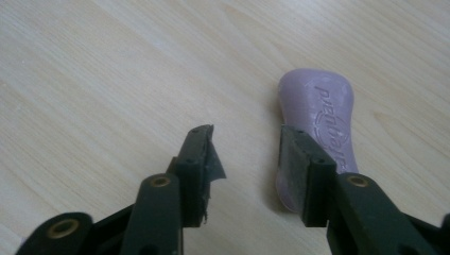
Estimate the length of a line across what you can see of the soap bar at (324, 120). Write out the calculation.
Actual span ≈ 4.1 cm
Edge pixels: (285, 123), (350, 119)
Span in pixels = √((350 - 285)² + (123 - 119)²) = 65 px
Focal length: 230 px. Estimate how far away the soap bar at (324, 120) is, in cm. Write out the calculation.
Depth = focal length × actual span / span in pixels = 230 × 4.1 / 65 = 14.5 cm
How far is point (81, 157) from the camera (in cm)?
14.5
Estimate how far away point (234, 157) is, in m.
0.159
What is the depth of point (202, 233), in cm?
14.4
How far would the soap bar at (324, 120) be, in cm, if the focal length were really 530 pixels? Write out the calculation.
Depth = focal length × actual span / span in pixels = 530 × 4.1 / 65 = 33.4 cm
